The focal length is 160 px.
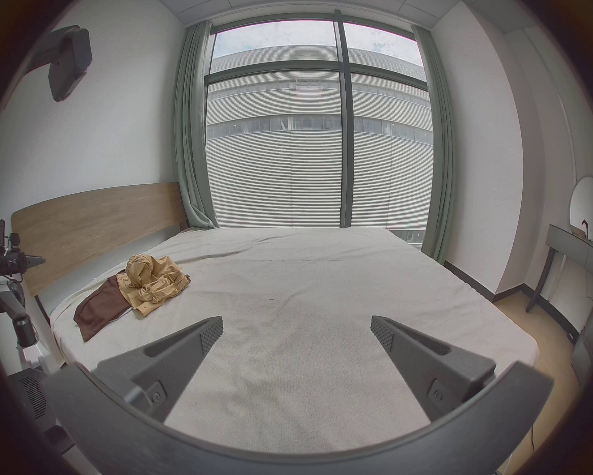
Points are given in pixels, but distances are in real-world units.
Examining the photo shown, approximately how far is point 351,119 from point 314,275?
138.1 cm

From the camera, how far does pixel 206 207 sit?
140.0 cm

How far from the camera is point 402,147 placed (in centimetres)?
123.9

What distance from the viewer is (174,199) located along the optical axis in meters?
1.266

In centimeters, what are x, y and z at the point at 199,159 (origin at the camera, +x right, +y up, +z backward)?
(-89.5, 71.5, -123.4)

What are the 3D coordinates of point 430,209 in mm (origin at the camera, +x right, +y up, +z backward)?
(1354, 281, -1307)

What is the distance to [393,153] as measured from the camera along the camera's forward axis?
4.143 ft

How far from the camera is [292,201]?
1501 millimetres

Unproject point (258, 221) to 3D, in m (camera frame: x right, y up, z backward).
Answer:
(-0.380, 0.158, -1.539)

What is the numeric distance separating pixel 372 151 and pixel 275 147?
0.892 metres

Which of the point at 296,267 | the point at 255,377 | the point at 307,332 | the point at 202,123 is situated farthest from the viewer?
the point at 202,123

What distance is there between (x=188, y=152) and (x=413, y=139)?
2160 millimetres

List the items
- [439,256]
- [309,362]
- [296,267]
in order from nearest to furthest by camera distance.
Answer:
[309,362] → [296,267] → [439,256]

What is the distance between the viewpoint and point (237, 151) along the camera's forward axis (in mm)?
1354

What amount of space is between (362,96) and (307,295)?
174.6 cm

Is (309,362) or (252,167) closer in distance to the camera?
(309,362)

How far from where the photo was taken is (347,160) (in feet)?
4.265

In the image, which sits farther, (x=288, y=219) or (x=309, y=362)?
(x=288, y=219)

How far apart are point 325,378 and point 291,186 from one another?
143.2cm

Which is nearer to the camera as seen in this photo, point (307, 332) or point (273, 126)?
point (307, 332)

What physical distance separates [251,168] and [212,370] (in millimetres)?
1496

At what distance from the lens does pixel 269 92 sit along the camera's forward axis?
1197 millimetres

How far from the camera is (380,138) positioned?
4.051ft
